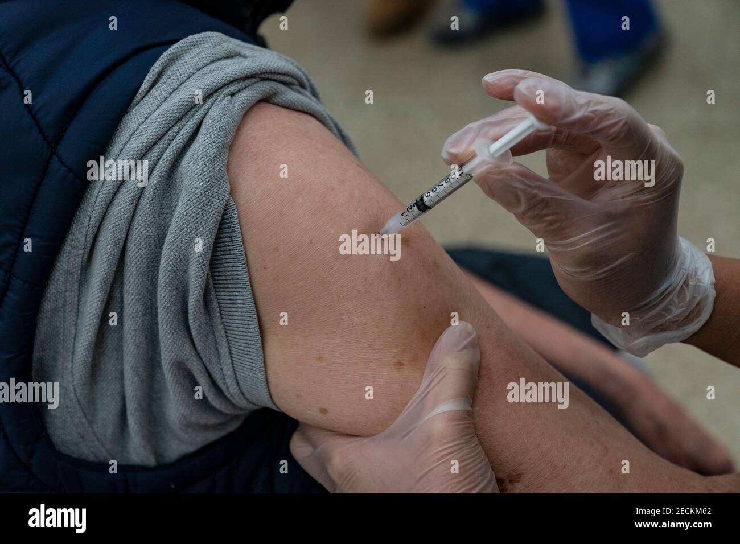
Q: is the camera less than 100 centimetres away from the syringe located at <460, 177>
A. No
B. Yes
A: B.
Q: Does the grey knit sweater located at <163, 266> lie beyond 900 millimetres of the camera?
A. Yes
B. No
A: B.
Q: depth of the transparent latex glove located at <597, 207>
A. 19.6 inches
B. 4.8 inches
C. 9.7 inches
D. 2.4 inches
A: A.
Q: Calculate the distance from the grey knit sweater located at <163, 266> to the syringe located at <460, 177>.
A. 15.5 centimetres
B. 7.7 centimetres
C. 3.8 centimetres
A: A.
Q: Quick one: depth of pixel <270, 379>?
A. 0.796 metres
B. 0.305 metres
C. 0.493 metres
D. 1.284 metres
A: C.
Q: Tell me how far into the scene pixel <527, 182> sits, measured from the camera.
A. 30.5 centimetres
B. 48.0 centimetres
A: B.
